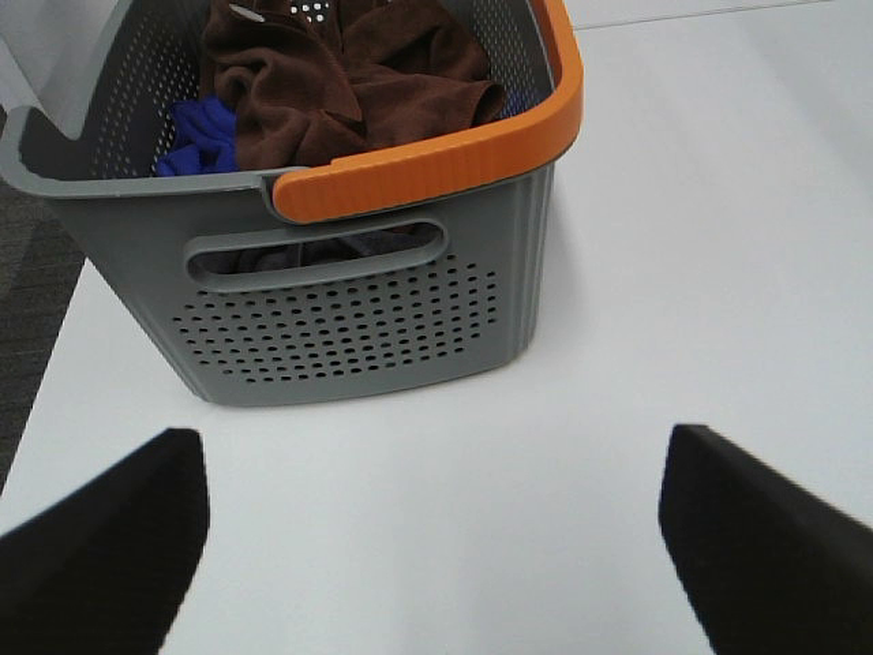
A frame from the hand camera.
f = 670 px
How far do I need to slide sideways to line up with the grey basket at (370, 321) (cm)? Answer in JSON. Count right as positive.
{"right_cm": -3.1}

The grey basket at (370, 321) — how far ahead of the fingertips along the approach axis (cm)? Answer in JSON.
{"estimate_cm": 23.3}

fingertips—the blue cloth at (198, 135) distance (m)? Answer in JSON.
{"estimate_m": 0.418}

